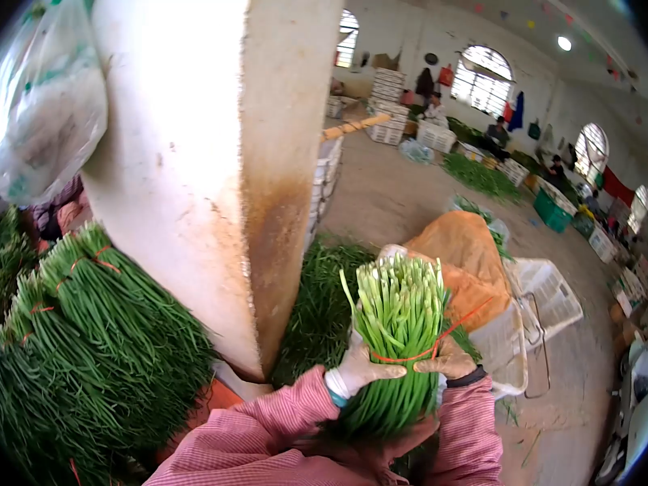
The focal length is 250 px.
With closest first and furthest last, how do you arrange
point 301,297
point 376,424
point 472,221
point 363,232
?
point 376,424, point 301,297, point 472,221, point 363,232

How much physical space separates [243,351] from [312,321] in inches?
15.78

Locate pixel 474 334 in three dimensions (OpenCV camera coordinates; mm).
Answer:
(725, 438, 980)

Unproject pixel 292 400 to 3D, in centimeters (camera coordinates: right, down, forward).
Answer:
(-4.6, 23.0, 30.8)

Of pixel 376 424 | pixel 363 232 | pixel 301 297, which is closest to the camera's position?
pixel 376 424

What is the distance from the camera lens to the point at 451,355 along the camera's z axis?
0.303 m

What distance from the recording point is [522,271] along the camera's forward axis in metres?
1.090

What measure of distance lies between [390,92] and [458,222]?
10.420 feet

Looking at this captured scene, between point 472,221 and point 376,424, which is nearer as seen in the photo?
point 376,424

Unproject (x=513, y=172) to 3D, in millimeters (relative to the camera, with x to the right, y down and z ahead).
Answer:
(3493, -1317, 3457)

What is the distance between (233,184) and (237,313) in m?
0.319

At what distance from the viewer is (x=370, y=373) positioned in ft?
1.016

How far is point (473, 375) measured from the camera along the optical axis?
28.3cm

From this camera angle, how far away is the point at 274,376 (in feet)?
2.667

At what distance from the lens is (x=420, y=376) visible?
31.7 cm

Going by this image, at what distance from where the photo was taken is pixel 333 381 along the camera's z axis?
1.051 feet

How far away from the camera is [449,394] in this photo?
293 mm

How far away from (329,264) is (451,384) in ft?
2.854

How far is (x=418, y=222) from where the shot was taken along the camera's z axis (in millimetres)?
1793

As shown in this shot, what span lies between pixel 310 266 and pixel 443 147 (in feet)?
12.401

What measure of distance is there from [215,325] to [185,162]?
484 mm
